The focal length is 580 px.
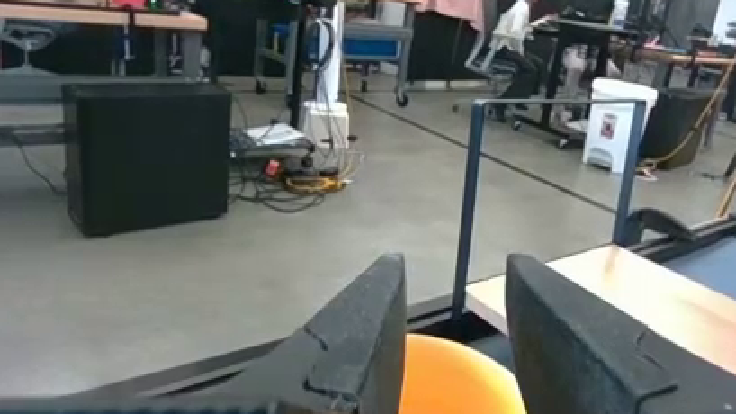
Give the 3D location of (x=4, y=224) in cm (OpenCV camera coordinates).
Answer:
(-133.5, 6.0, 222.1)

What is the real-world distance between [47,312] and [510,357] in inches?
65.94

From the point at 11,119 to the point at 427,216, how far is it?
6.683 feet

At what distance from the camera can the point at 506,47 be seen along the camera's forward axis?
11.072 ft

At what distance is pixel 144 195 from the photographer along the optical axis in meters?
2.177

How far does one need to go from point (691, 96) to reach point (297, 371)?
12.250 ft

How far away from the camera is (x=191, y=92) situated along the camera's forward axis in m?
2.168

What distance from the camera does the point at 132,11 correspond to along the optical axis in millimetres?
2016

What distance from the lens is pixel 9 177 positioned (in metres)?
2.621

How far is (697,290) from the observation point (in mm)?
409

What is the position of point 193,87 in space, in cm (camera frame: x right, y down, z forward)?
(-65.1, -45.0, 220.5)

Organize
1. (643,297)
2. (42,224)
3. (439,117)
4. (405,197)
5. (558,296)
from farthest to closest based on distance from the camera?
1. (439,117)
2. (405,197)
3. (42,224)
4. (643,297)
5. (558,296)

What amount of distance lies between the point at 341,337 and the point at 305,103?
115.96 inches

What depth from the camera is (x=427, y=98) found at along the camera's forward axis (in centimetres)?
449.1

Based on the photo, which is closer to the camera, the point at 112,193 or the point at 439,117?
the point at 112,193

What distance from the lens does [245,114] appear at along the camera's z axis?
3288mm

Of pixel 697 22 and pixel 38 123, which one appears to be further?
pixel 697 22

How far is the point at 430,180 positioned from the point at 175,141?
1290mm

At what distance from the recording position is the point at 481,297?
428 millimetres

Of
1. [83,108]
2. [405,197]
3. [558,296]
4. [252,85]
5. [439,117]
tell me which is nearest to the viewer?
[558,296]

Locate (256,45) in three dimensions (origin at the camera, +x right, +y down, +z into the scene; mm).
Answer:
(-656, -953, 3445)

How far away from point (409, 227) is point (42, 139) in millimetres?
1564

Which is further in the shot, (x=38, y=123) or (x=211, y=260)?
(x=38, y=123)
